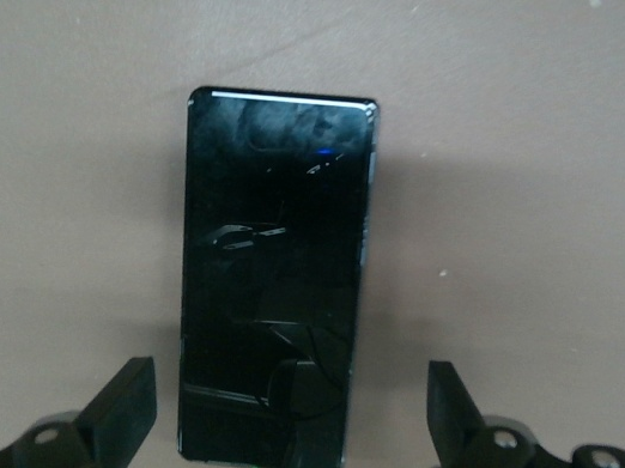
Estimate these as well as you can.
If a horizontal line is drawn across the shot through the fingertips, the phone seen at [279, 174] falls above it.
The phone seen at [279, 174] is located 7 cm from the end effector's fingertips.
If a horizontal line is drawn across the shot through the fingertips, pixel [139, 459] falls below it.
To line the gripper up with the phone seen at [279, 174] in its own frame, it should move 1 cm left and 7 cm up.
